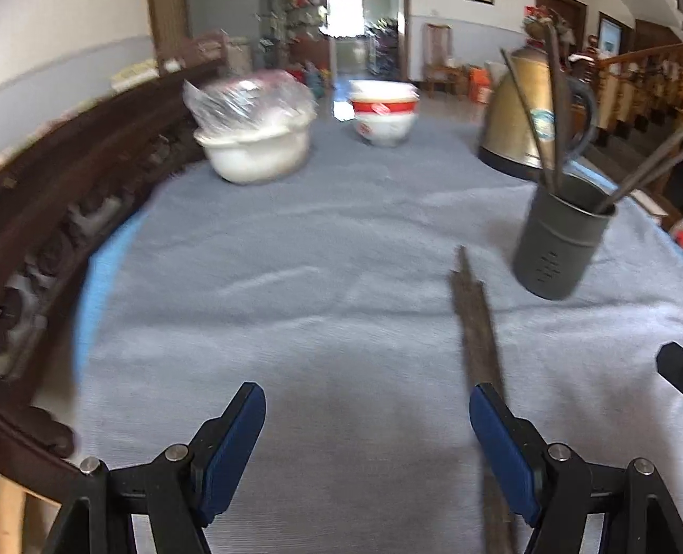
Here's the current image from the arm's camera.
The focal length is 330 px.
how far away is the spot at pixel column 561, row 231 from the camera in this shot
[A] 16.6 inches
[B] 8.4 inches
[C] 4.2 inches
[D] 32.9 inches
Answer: B
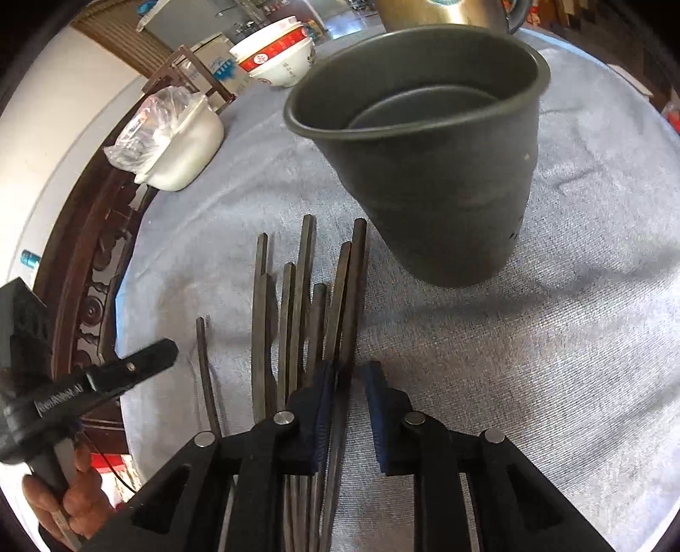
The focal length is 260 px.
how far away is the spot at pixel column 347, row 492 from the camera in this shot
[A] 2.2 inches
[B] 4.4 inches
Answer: B
